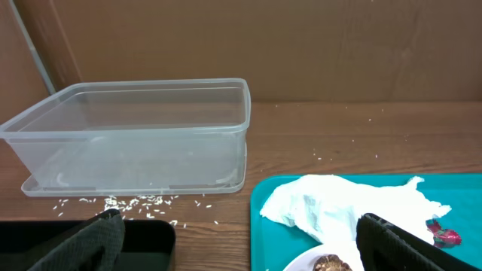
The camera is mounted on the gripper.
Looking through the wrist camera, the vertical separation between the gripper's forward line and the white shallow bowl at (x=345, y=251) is 0.13m down.
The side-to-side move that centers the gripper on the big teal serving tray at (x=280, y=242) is 0.04m to the right.
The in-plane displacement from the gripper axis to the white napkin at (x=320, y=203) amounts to 0.08m to the right and 0.11m down.
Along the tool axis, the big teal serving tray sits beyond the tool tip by 0.12m.
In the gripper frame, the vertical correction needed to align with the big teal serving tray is 0.15m down.
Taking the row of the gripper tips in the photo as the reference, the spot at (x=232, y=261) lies below it.
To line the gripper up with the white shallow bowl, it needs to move 0.10m to the right.
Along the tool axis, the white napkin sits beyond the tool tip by 0.13m.
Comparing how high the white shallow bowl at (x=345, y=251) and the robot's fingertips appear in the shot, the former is lower.
